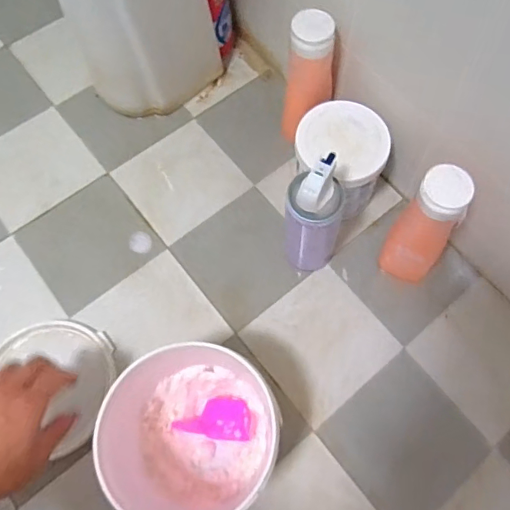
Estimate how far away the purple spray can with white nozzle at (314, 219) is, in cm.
59.8
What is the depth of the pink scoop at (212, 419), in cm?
57.5
